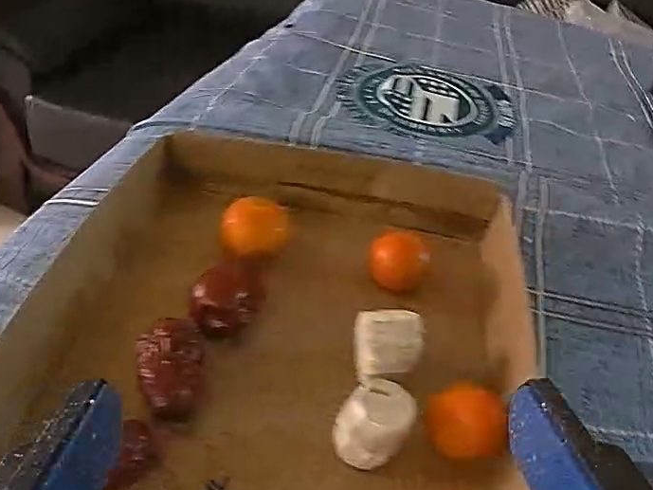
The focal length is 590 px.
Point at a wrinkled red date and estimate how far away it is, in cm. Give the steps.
Pixel: (170, 353)
Opposite edges: (136, 370), (202, 370)
Apparent size = 202 − 136 = 66 px
Physical size ≈ 2.6 cm
Depth = focal length × physical size / apparent size = 590 × 2.6 / 66 = 23.2 cm
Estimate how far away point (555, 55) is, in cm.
60.8
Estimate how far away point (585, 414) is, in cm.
24.9
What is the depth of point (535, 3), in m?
1.150
